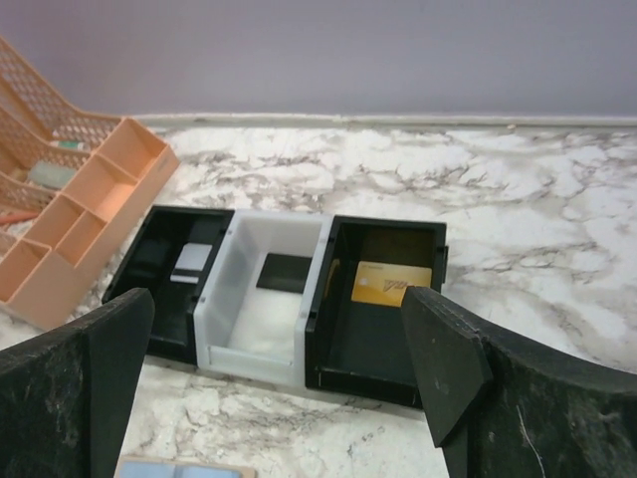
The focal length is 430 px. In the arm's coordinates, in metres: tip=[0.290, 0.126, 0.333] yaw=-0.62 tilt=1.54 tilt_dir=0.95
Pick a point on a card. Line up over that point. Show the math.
Card: pixel (383, 279)
Spot straight below the gripper: (365, 471)
Gap right in the image: about 0.044 m
Gap up in the image: about 0.198 m
Image right, in the arm's axes = (cos(yaw), sin(yaw)) = (cos(-0.62), sin(-0.62)) = (0.814, -0.581)
Image up, in the arm's axes = (-sin(yaw), cos(yaw)) = (0.581, 0.814)
Move = gap right * image right + gap up * image up = 0.044 * (0.814, -0.581) + 0.198 * (0.581, 0.814) = (0.151, 0.136) m
Target = tip + move = (0.290, 0.126) + (0.151, 0.136) = (0.441, 0.262) m
Distance to move = sqrt(0.151^2 + 0.136^2) = 0.203 m
Already lined up (within 0.02 m)? 0.203 >= 0.02, so no
